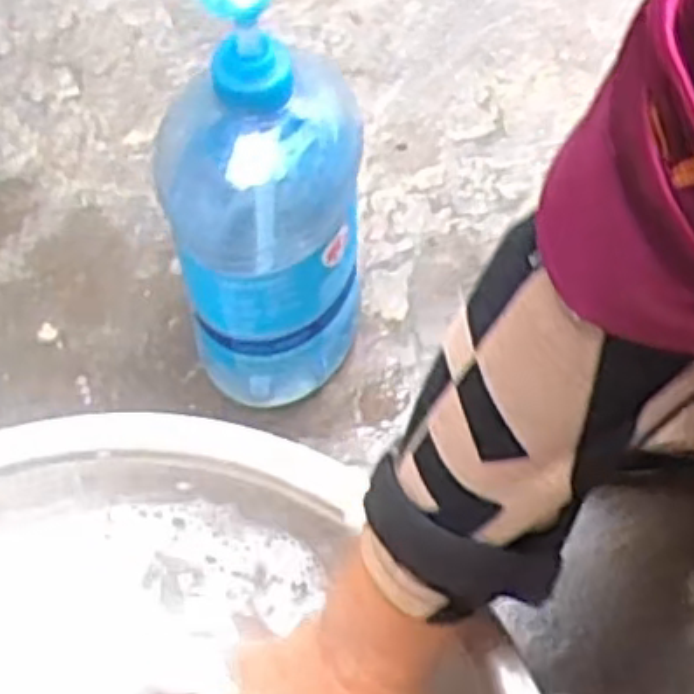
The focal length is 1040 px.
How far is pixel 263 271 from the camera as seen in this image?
0.50 meters

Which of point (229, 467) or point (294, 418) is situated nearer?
point (229, 467)

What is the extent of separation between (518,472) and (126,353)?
1.280ft

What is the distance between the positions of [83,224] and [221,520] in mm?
265

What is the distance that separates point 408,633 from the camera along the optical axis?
370mm

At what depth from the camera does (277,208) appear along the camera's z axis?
0.48m

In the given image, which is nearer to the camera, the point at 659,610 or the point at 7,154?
the point at 659,610

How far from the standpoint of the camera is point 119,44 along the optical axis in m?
0.78

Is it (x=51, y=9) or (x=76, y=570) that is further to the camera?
(x=51, y=9)

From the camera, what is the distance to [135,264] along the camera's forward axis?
682 millimetres

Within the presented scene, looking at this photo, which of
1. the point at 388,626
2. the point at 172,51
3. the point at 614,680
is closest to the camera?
the point at 388,626

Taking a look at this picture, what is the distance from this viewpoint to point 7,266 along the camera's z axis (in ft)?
2.21

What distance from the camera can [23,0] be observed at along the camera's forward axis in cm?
80.1

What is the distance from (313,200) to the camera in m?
0.49

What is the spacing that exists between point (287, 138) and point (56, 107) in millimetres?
344

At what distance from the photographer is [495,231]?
0.70 metres

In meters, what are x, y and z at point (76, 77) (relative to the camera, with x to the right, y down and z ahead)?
(-0.197, -0.197, 0.760)

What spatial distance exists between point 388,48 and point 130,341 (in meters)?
0.31

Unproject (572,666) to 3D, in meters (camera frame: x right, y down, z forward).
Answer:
(0.118, 0.167, 0.545)

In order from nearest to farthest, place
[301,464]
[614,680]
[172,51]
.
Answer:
[301,464] < [614,680] < [172,51]

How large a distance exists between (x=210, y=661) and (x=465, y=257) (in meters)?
0.30

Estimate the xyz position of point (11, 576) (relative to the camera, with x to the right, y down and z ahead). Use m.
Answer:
(-0.162, 0.111, 0.521)

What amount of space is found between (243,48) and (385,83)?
34.2 centimetres
